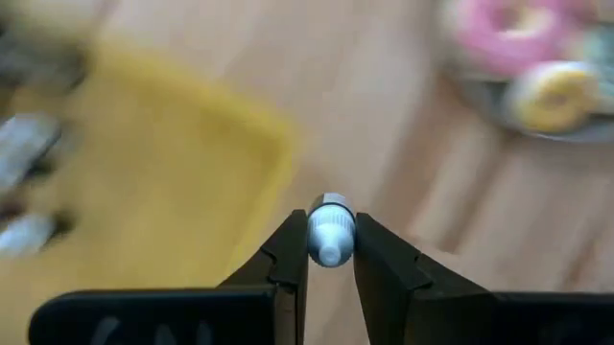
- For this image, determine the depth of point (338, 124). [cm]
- 23.0 cm
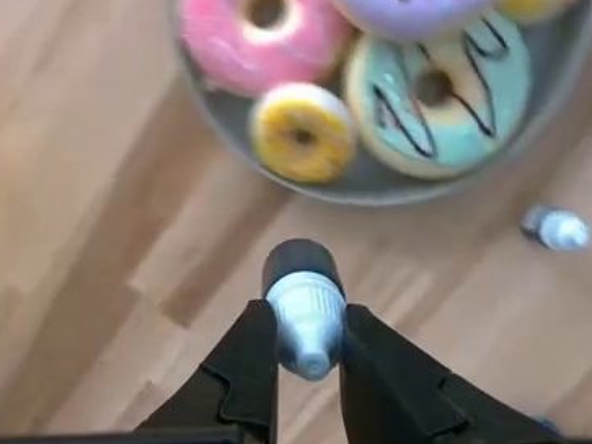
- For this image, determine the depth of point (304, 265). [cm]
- 11.4 cm
